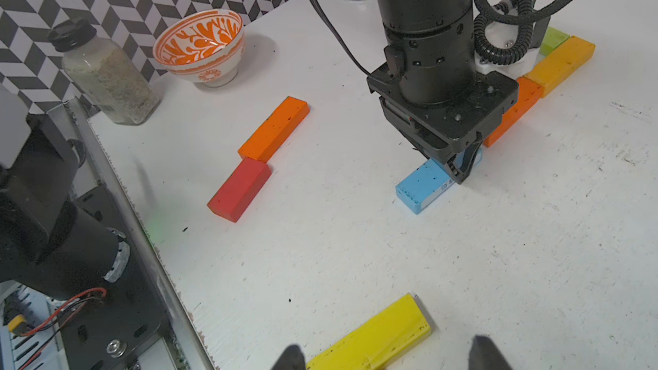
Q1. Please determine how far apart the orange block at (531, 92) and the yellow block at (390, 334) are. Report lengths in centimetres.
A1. Somewhere around 26.8 centimetres.

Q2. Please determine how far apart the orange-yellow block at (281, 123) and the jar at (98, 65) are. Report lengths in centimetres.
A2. Somewhere around 21.3 centimetres.

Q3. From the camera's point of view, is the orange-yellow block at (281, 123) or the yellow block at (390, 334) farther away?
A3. The orange-yellow block is farther.

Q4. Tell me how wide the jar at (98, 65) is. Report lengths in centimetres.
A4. Approximately 6.3 centimetres.

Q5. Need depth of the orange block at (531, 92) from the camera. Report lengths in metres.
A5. Its depth is about 0.371 metres.

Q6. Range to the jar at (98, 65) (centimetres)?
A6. 39.3 centimetres.

